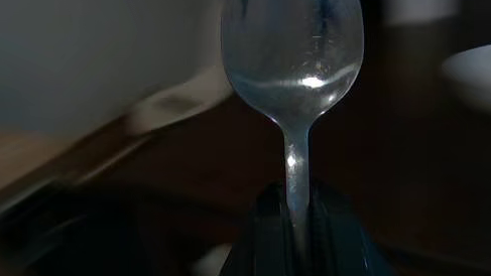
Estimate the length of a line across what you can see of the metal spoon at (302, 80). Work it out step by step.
Physical size ≈ 3.7 cm
Edges: (228, 80), (355, 80)
Size in the image = 355 - 228 = 127 px
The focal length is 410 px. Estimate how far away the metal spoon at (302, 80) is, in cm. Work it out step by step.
Distance = focal length · physical size / size in the image = 410 · 3.7 / 127 = 11.9 cm
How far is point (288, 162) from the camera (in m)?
0.106
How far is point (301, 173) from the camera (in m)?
0.101
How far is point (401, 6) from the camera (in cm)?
96.0
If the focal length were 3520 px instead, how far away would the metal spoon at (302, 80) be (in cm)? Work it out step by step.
Distance = focal length · physical size / size in the image = 3520 · 3.7 / 127 = 102.6 cm
